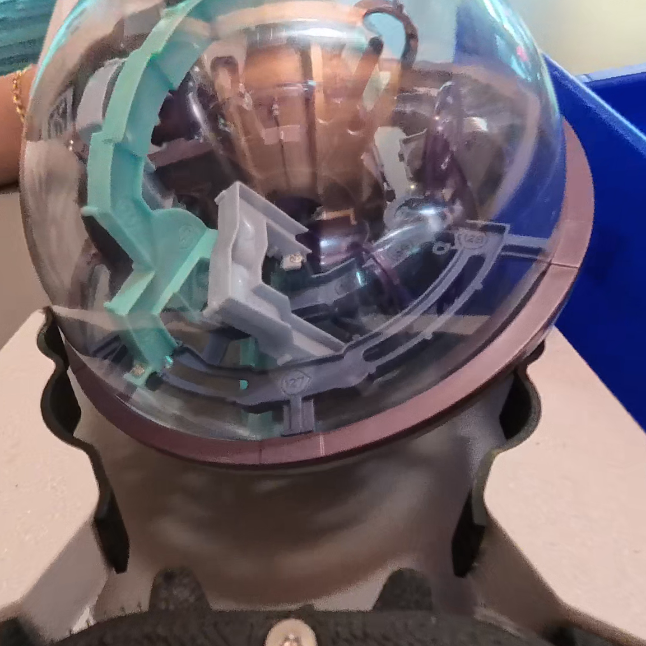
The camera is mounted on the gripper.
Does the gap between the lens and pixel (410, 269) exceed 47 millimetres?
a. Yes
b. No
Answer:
a. Yes
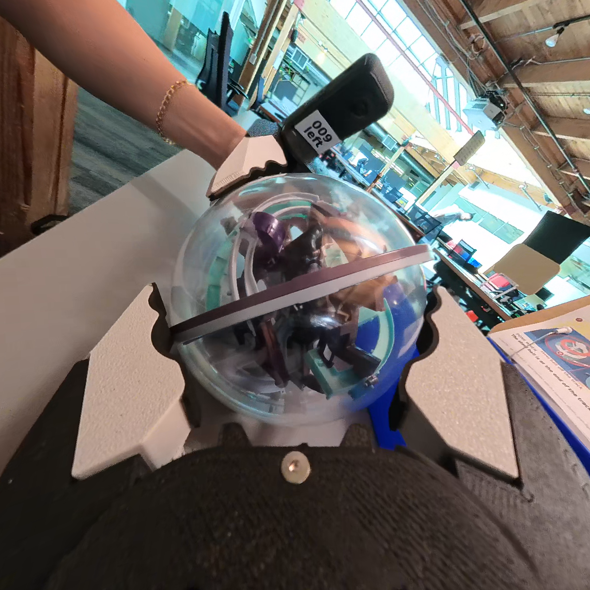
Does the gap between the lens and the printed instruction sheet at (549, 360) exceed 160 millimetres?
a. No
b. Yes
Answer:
b. Yes
